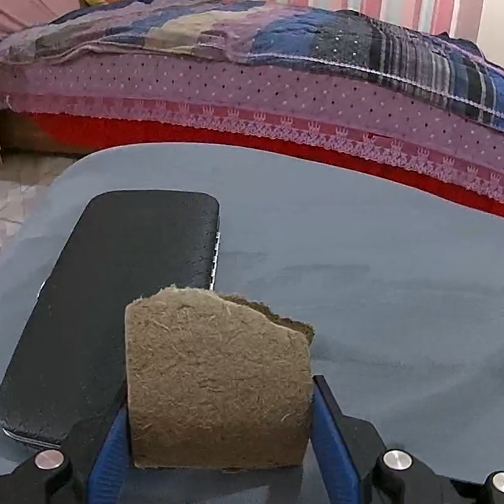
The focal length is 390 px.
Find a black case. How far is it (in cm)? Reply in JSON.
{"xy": [130, 245], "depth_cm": 19.1}
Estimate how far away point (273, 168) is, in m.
0.266
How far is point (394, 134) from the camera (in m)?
0.864
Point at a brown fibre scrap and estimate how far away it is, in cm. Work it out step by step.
Position in the image: (220, 380)
Opposite edges: (127, 378), (311, 378)
Span in the image = 311 - 127 = 184 px
Physical span ≈ 5.3 cm
Depth = focal length · physical span / span in the image = 390 · 5.3 / 184 = 11.2 cm
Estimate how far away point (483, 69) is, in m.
0.766
